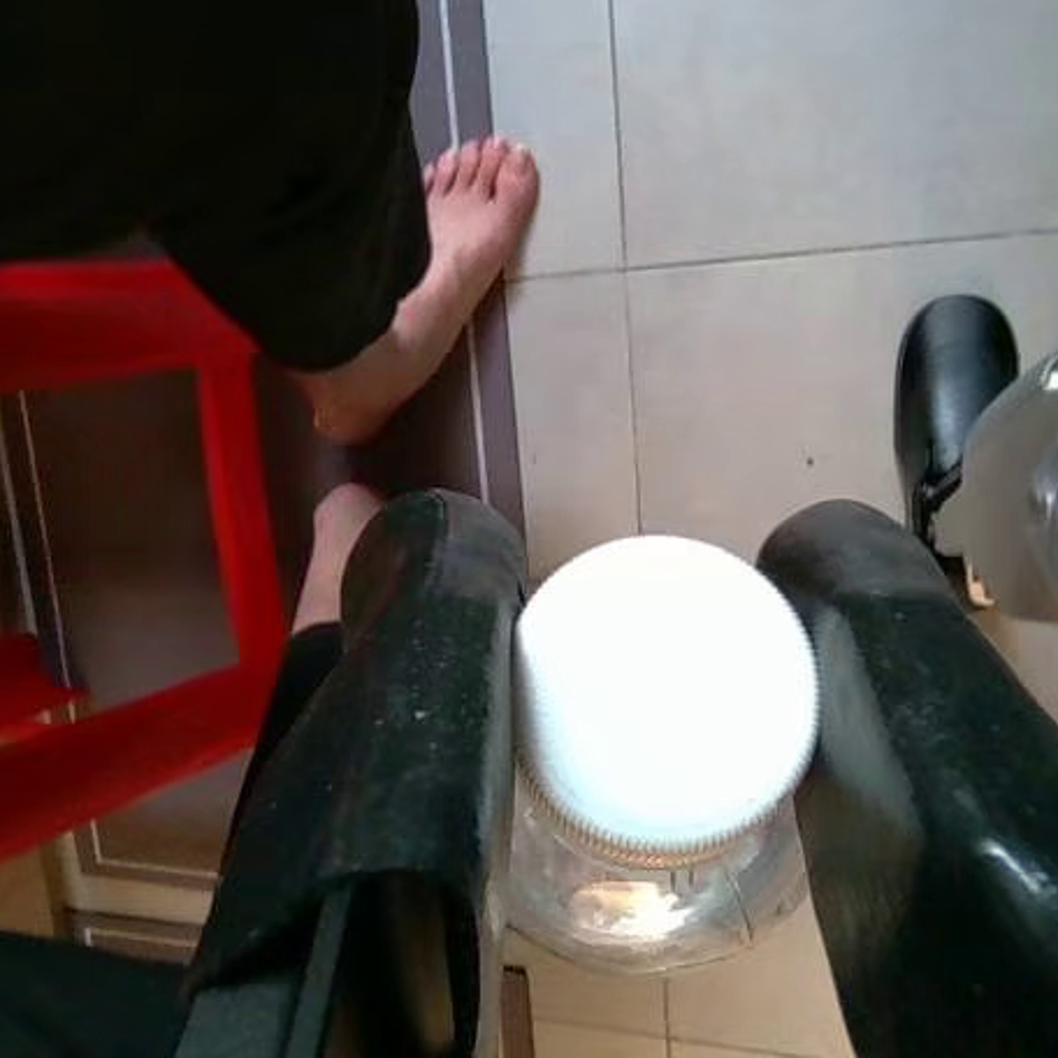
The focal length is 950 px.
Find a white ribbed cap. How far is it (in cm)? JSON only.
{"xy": [669, 697], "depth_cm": 7.8}
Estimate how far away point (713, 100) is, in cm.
62.0
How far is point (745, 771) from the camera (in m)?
0.07
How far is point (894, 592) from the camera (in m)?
0.08
